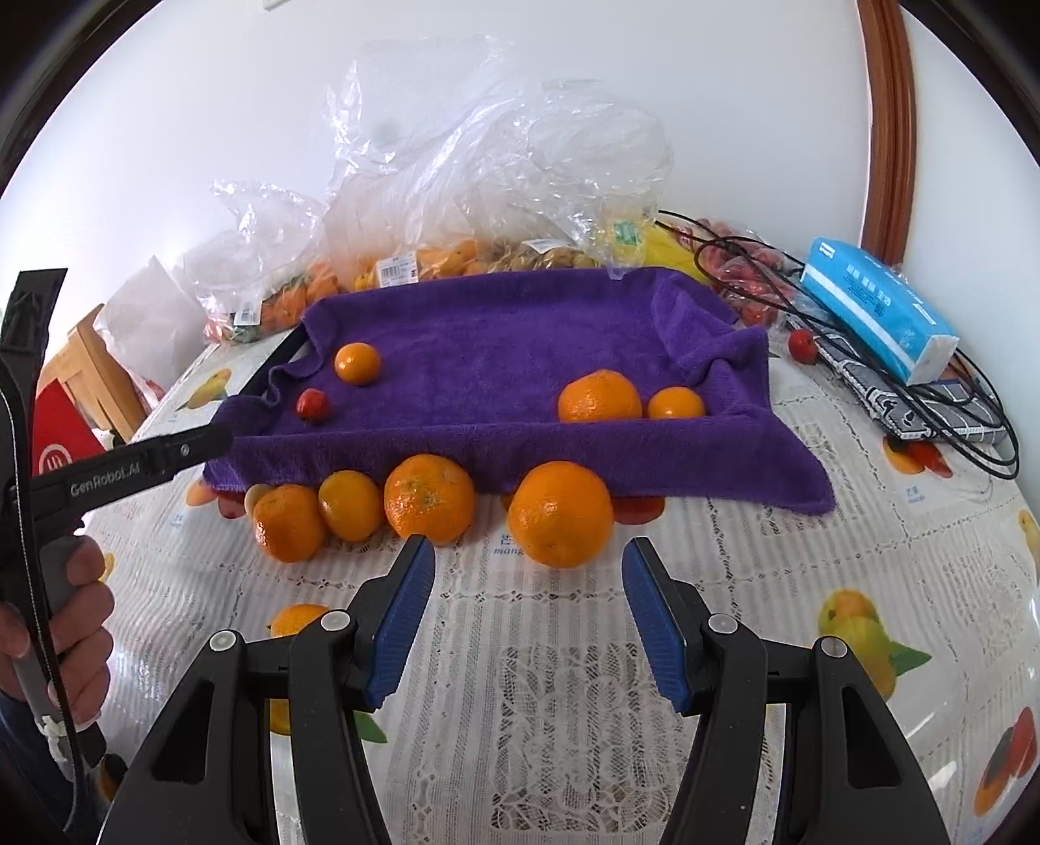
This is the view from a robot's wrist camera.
Camera depth of the large orange near (561, 511) relative to the purple towel near (481, 356): closer.
To place the red fruit near (803, 350) at the purple towel near (481, 356), the robot would have to move it horizontally to the left in the image.
The red fruit near (803, 350), when compared with the large orange near (561, 511) in the photo, sits on the right.
For the red fruit near (803, 350) versus the large orange near (561, 511) in the camera frame, the vertical direction is up.
In this shot, the vertical image direction of the large orange near (561, 511) with respect to the purple towel near (481, 356) is down.
the red fruit near (803, 350) is the destination; in depth from the camera, the large orange near (561, 511) goes farther
